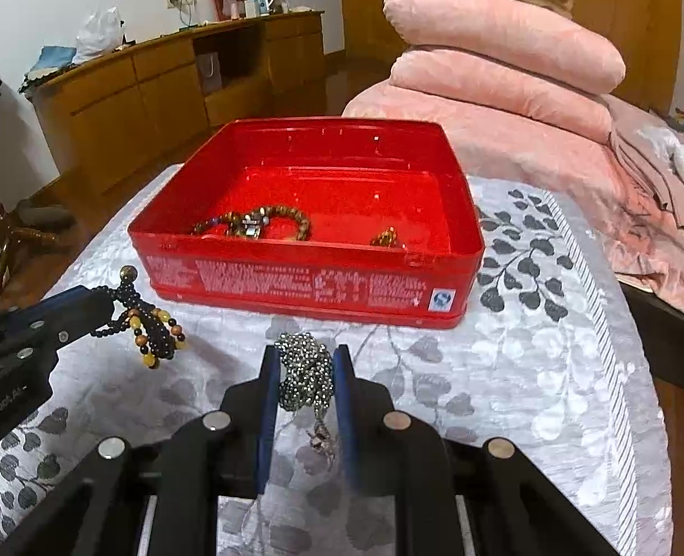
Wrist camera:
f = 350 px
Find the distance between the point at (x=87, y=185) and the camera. 1214 millimetres
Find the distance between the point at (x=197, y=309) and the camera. 248 millimetres
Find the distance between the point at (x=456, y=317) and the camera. 225 millimetres
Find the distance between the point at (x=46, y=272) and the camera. 1026 millimetres
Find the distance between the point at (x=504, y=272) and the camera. 272 millimetres
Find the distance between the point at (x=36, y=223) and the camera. 1058 millimetres
